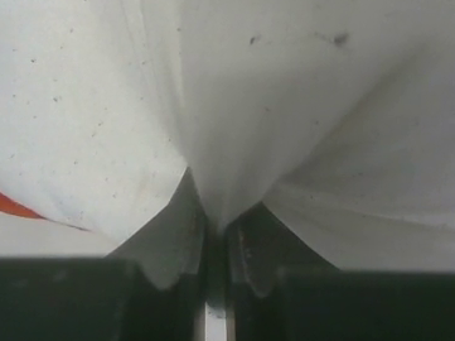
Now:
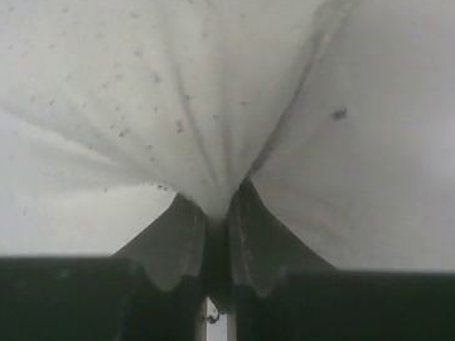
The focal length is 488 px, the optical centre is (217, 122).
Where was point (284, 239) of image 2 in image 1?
on the gripper
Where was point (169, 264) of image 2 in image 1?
on the gripper
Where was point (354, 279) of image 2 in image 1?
on the gripper
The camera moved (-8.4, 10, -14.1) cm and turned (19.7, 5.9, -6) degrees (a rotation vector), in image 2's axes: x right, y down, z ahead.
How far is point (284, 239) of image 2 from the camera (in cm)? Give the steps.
Same point in image 1: it moves with the camera, so can't triangulate
Estimated depth ≈ 9.0 cm
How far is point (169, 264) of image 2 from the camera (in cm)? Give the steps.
Same point in image 1: it moves with the camera, so can't triangulate
Estimated depth ≈ 7.7 cm
